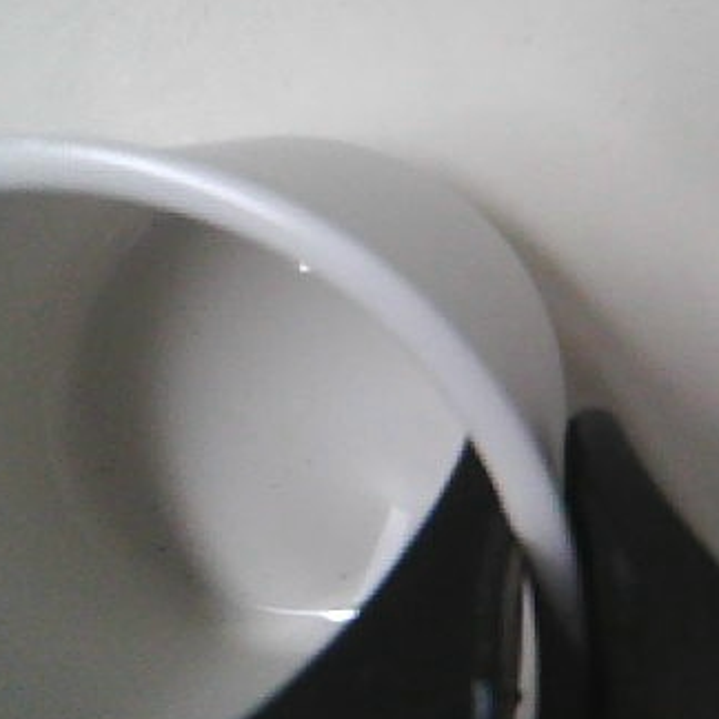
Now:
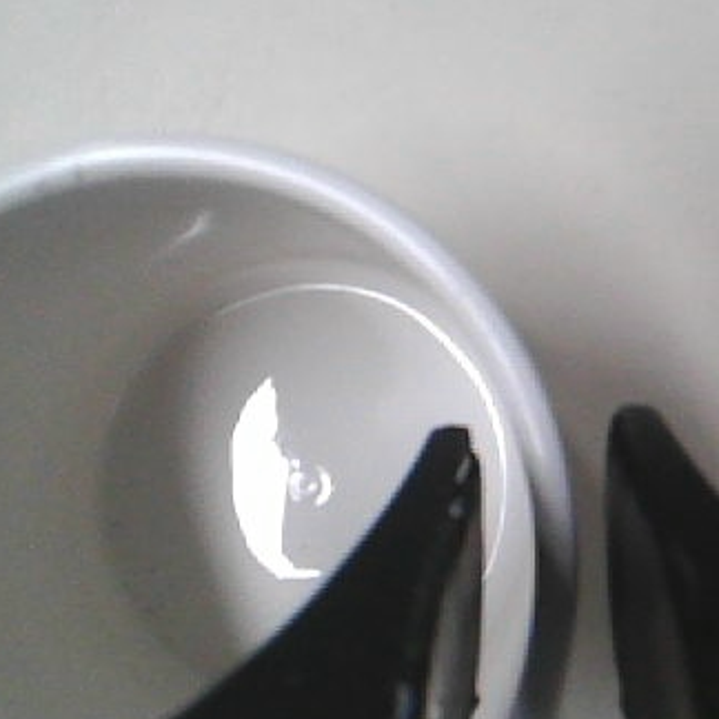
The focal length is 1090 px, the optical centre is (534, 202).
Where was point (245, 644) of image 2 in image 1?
[241, 592]
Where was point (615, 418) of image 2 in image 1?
on the gripper
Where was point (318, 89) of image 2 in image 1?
out of view
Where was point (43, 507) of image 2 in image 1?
[15, 438]
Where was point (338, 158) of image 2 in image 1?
[340, 71]
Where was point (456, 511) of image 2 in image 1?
on the gripper
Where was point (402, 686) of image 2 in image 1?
on the gripper
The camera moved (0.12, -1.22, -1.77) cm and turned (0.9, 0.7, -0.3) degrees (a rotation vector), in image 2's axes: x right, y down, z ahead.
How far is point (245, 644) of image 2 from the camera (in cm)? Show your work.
In image 1: (241, 592)
Lens distortion: small
With the camera's turn undone = (241, 592) rotated by (-0.9, -0.7, 0.3) degrees = (223, 611)
Disparity in y = 611 - 644 = -33 px
Pixels from centre = 611 - 202 = 409 px
Depth = (focal length × move down - pixels from centre × move ahead) / disparity = (1090 × (-1.22) - 409 × (-1.77)) / (-33) = (-1329.8 - (-723.93)) / (-33) = -605.87 / (-33) = 18.4 cm
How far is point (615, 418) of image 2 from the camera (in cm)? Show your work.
In image 1: it moves with the camera, so can't triangulate
Depth by eye ≈ 11.4 cm
